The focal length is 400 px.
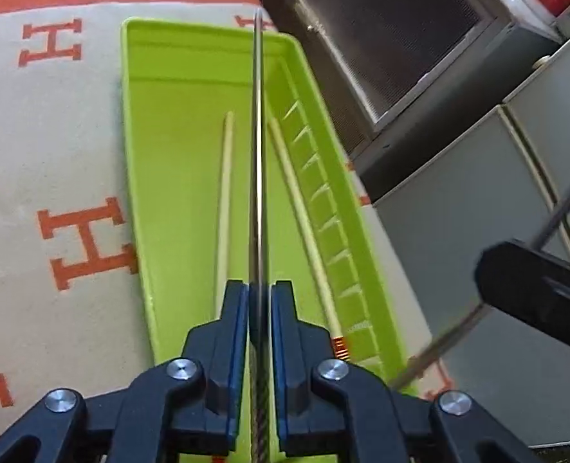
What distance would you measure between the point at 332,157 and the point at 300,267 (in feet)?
0.220

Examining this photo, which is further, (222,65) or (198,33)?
(222,65)

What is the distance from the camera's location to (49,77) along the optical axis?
207 millimetres

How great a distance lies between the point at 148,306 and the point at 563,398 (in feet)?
2.047

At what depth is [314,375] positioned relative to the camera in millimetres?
83

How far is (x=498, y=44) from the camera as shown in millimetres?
456

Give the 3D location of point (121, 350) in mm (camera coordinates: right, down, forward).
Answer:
(-78, 60, 175)

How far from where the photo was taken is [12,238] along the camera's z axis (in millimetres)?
168

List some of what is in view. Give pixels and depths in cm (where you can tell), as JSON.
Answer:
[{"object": "metal chopstick", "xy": [258, 141]}, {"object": "lime green tray", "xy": [170, 193], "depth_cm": 21.6}]

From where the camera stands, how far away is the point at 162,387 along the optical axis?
0.075 m

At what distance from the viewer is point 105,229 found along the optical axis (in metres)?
0.193

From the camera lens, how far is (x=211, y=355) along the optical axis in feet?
0.290

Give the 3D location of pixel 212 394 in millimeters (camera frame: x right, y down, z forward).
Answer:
(-15, 35, 79)

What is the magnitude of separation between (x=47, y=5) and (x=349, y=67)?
578 mm

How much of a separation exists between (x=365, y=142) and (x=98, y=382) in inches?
25.56

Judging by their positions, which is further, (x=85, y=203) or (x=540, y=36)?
(x=540, y=36)

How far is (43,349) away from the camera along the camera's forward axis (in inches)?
6.19

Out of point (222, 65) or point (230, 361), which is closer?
point (230, 361)
